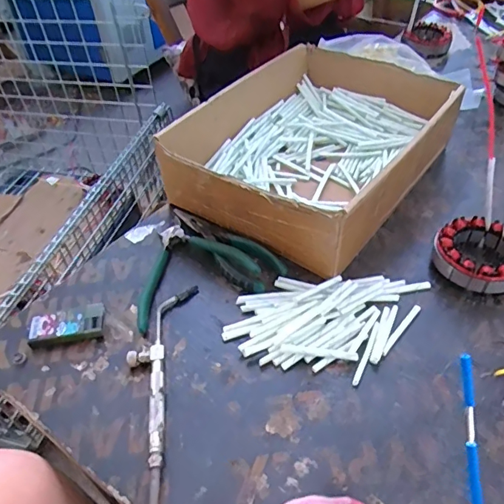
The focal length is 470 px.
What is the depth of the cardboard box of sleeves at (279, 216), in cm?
57.4
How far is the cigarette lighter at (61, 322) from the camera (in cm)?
43.9
